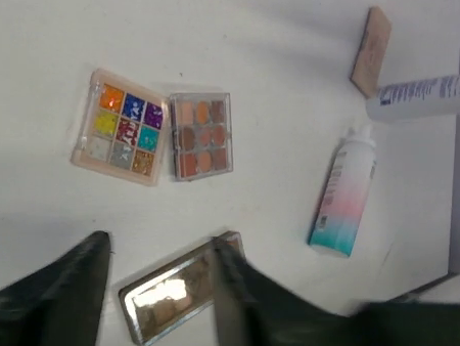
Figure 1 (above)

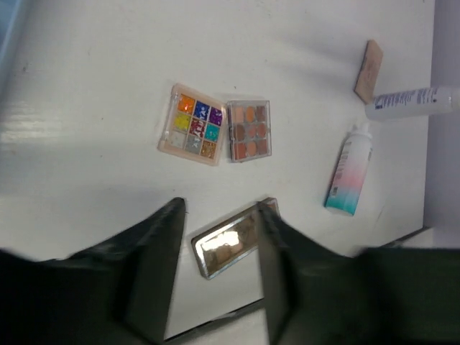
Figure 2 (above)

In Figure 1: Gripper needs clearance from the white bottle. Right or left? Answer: left
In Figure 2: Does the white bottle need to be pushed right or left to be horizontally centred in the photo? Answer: left
